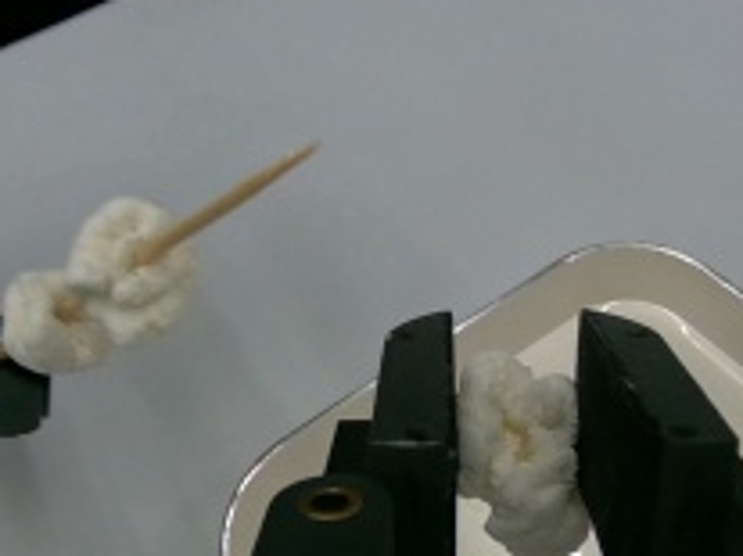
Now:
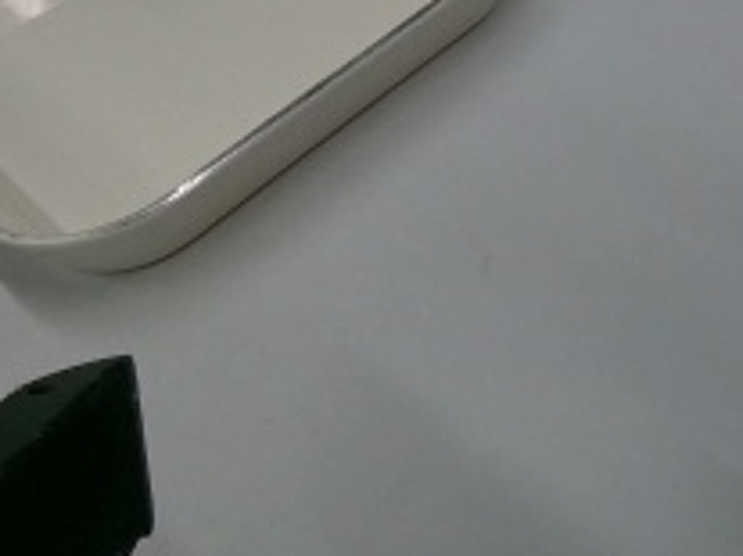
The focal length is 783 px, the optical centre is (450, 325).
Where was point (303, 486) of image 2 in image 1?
out of view
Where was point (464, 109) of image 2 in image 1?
out of view
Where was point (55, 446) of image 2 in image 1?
on the gripper
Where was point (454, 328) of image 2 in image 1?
out of view
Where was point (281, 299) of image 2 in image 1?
out of view
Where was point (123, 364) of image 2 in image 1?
on the gripper
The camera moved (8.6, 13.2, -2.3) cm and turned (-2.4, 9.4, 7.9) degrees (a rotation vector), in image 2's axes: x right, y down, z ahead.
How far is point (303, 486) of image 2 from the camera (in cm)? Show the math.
Match in image 1: out of view, so can't triangulate
Depth: about 13.3 cm
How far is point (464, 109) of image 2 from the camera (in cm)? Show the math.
Match in image 1: out of view, so can't triangulate
Depth: about 18.2 cm
